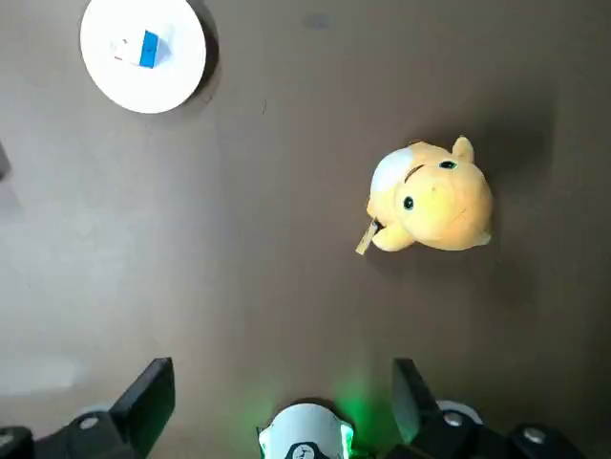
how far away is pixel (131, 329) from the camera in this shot 68.4 centimeters
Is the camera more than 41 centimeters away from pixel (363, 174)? yes
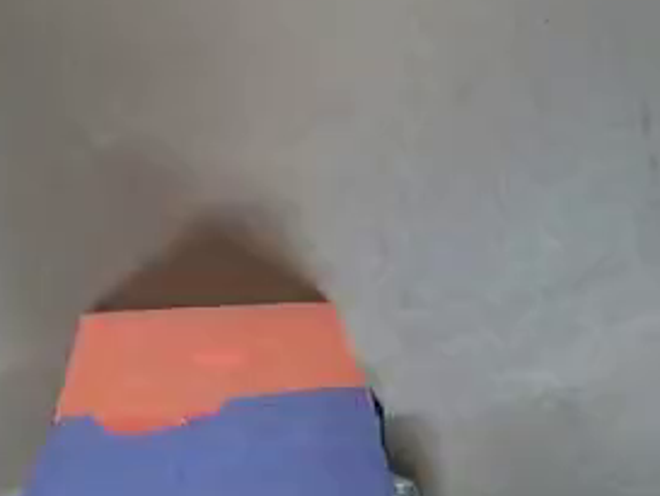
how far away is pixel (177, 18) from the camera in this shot 21.5 centimeters
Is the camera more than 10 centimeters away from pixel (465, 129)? yes
